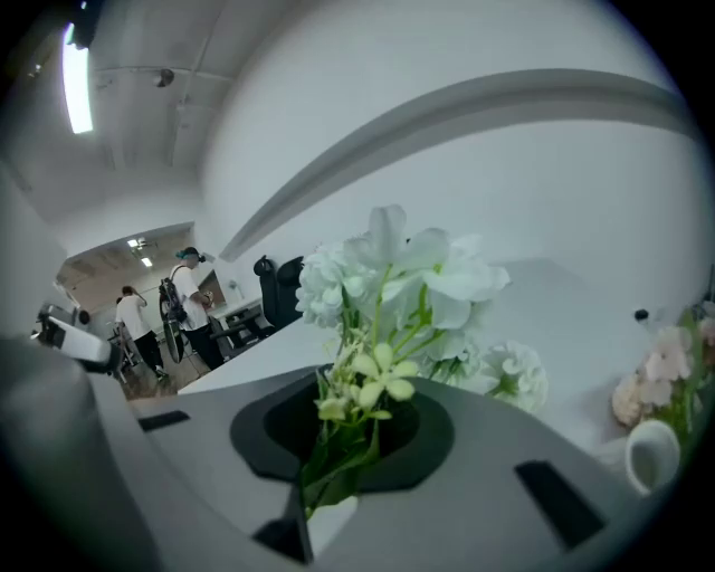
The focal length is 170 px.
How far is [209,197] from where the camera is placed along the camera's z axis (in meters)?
1.682

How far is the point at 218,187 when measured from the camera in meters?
1.456

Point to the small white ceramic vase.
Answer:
[650, 451]

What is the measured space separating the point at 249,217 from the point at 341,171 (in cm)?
89.4

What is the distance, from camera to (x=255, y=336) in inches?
47.13

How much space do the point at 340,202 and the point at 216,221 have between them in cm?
182.9

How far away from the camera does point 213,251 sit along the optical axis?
6.755ft

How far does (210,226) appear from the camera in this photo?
187.5 cm

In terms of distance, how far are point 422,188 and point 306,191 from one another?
741mm

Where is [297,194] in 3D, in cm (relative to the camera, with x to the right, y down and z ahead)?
(-35.9, -63.2, 106.6)

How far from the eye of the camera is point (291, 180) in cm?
88.3

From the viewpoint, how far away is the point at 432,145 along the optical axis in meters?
0.565

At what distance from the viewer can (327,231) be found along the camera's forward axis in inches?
40.86

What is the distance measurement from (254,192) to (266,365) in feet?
4.225

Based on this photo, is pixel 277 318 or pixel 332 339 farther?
pixel 277 318

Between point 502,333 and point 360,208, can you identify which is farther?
point 360,208

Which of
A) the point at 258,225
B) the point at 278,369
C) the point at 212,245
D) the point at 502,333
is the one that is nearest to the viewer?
the point at 502,333

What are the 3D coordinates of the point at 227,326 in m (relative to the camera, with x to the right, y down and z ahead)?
(-1.268, 0.430, 1.509)
